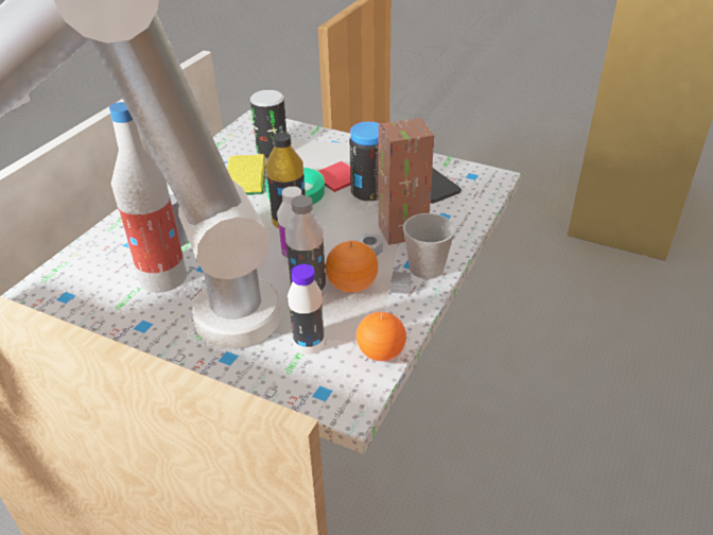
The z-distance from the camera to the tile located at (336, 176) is 1.37 m.
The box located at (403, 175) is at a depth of 1.13 m.
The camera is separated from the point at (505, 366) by 2.16 m.
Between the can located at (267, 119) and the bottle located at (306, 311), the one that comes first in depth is the bottle.
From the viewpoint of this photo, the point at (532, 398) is 2.06 m away.
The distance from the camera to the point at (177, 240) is 1.10 m.
